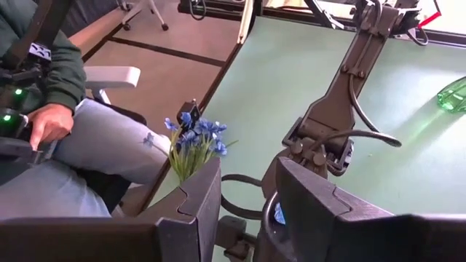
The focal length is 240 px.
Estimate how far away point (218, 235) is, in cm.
31.4
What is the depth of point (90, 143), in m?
0.73
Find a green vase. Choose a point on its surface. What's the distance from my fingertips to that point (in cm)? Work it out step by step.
Where the fingertips would meet: pixel (255, 169), depth ≈ 10.9 cm
Green vase: pixel (452, 94), depth ≈ 50.2 cm
Forward = object depth − fingertip depth = 50.2 − 10.9 = 39.3 cm
Right of the fingertips ≈ 46.3 cm
Down from the fingertips ≈ -9.2 cm
Straight-line distance = √(forward² + right² + down²) = √(39.3² + 46.3² + (-9.2)²) = 61.4 cm
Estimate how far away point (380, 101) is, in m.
0.54
